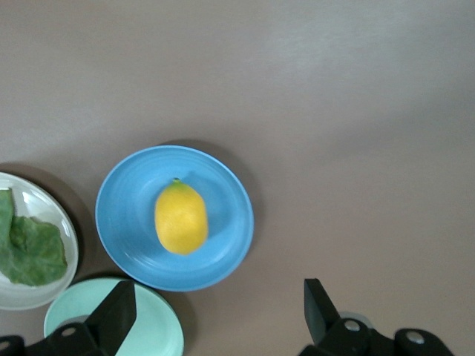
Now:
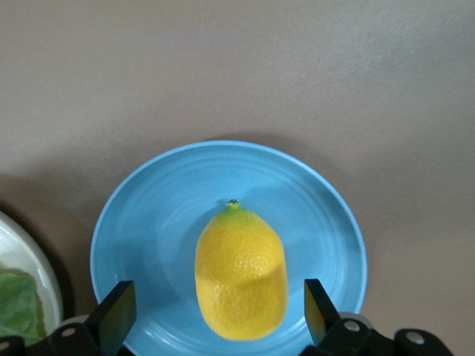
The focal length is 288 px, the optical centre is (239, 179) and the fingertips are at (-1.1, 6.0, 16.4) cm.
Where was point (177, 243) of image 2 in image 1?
[146, 204]
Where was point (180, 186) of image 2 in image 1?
[147, 170]
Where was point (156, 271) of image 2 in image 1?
[134, 220]
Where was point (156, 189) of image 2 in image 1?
[133, 172]
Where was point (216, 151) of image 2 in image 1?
[169, 150]
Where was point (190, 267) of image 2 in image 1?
[153, 216]
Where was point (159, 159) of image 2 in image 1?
[134, 155]
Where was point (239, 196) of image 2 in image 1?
[182, 176]
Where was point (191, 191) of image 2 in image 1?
[154, 173]
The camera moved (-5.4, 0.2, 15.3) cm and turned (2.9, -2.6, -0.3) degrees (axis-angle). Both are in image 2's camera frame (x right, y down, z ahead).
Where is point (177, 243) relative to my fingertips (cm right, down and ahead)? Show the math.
In image 1: (146, 204)
Lens distortion: small
With the camera's turn undone = (146, 204) rotated by (-2.9, 2.6, 0.3) degrees = (160, 218)
Parallax in y = 218 - 243 = -25 px
Pixels from centre = 218 - 179 = 39 px
Depth = (focal length · move down - pixels from centre · move ahead) / parallax = (288 · 0.2 - 39 · 15.3) / (-25) = (57.6 - 596.7) / (-25) = -539.1 / (-25) = 21.6 cm
Right of the camera = (x - centre x) · depth / focal length = (177 - 239) · 21.6 / 288 = -4.7 cm
Down from the camera = (y - centre y) · depth / focal length = (243 - 179) · 21.6 / 288 = 4.8 cm
Offset = (right, down, depth) - fingertips = (-4.7, 4.8, 21.6) - (-1.1, 6.0, 16.4) = (-3.6, -1.2, 5.2) cm
Between the fingers? no
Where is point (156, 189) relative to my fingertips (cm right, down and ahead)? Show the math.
In image 1: (133, 172)
Lens distortion: small
With the camera's turn undone = (133, 172) rotated by (-2.9, 2.6, 0.3) degrees = (148, 186)
Parallax in x = 148 - 156 = -8 px, too small to triangulate
Depth by eye ≈ 20.6 cm
Right of the camera = (x - centre x) · depth / focal length = (156 - 239) · 20.6 / 288 = -5.9 cm
Down from the camera = (y - centre y) · depth / focal length = (189 - 179) · 20.6 / 288 = 0.7 cm
Offset = (right, down, depth) - fingertips = (-5.9, 0.7, 20.6) - (-1.1, 6.0, 16.4) = (-4.8, -5.3, 4.2) cm
Between the fingers? no
